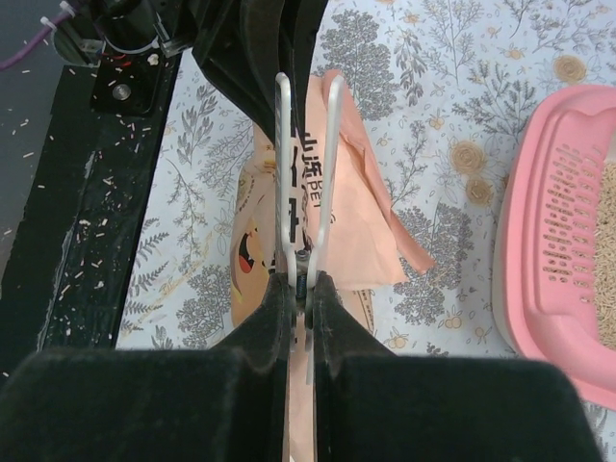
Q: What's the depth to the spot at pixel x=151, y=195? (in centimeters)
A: 39.4 centimeters
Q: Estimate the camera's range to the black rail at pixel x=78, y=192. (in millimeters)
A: 394 millimeters
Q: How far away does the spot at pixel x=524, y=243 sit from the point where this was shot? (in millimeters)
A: 303 millimeters
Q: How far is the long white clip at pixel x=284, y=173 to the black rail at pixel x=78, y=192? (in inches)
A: 13.9 inches
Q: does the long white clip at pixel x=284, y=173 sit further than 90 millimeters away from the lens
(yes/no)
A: Yes
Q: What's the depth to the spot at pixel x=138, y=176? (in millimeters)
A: 404 millimeters
